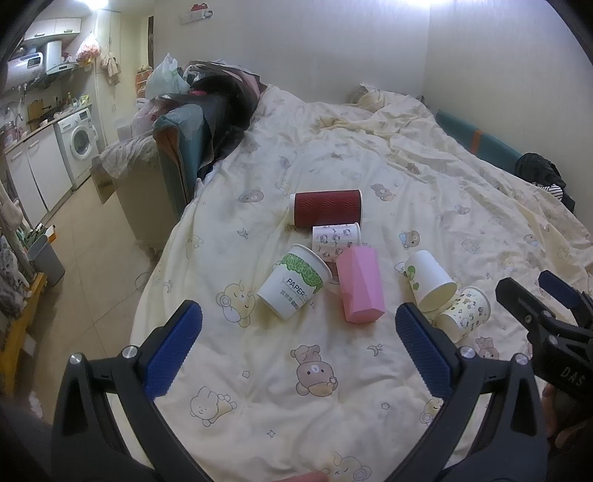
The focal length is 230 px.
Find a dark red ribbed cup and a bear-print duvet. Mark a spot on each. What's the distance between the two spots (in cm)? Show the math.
Dark red ribbed cup: pixel (320, 208), depth ≈ 39.4 cm
Bear-print duvet: pixel (268, 397), depth ≈ 21.0 cm
Gap across the image ≈ 24.3 cm
Depth gap = 39.4 - 21.0 = 18.4 cm
Straight-line distance = √(gap across the image² + depth gap²) = √(24.3² + 18.4²) = 30.5 cm
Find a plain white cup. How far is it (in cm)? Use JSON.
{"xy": [433, 287], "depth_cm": 27.6}
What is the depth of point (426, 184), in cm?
61.1
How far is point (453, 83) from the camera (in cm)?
106.8
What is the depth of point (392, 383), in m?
0.223
